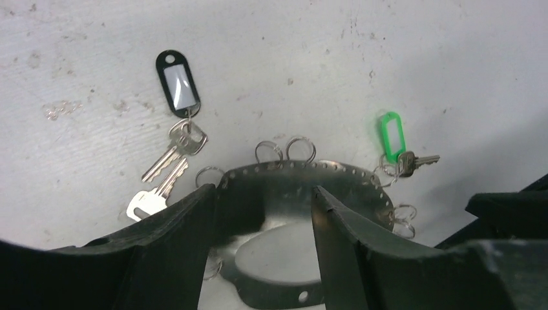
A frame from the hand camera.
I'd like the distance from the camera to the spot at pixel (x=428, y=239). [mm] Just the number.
266

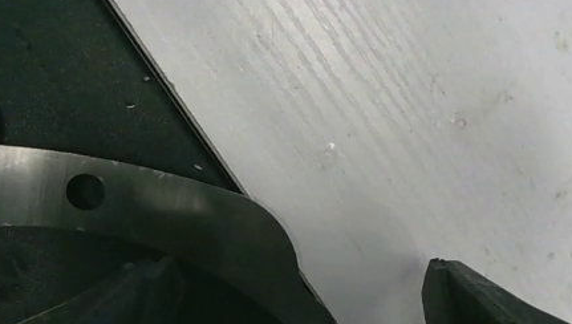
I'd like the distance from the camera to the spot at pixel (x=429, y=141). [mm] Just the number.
154

